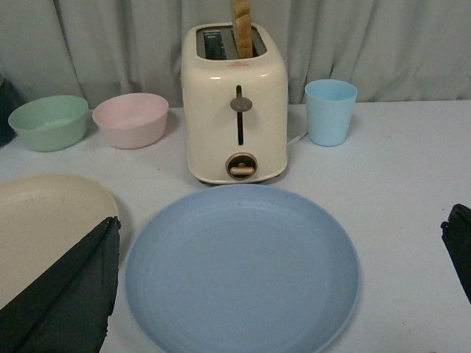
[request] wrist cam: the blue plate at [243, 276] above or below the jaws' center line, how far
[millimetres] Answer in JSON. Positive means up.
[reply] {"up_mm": -251}
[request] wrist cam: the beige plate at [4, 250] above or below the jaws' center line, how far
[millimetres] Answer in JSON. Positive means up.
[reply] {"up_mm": -261}
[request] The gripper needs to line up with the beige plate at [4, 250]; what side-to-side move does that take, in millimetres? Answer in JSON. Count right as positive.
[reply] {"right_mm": -259}
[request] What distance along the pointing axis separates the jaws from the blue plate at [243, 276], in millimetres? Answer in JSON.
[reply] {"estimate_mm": 191}
